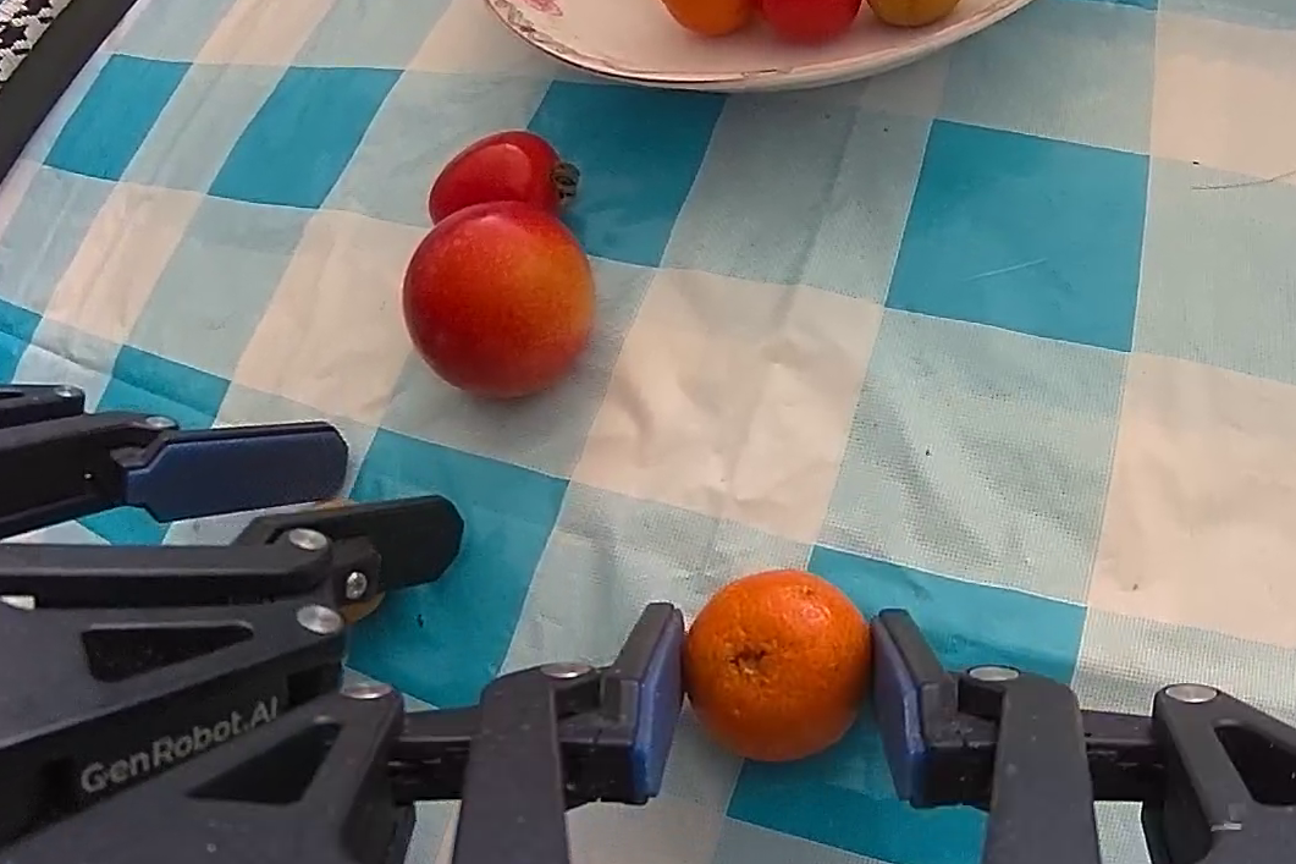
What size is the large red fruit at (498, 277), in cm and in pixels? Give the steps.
Physical size: about 4.1 cm
Edges: (498, 203), (498, 397)
Size in the image = 397 - 203 = 194 px
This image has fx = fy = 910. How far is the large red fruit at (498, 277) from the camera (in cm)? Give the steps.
Distance = focal length * physical size / size in the image = 910 * 4.1 / 194 = 19.2 cm
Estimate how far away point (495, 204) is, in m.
0.186
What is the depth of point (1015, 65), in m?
0.222
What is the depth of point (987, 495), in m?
0.177
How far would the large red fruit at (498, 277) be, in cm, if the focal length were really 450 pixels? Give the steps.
Distance = focal length * physical size / size in the image = 450 * 4.1 / 194 = 9.5 cm
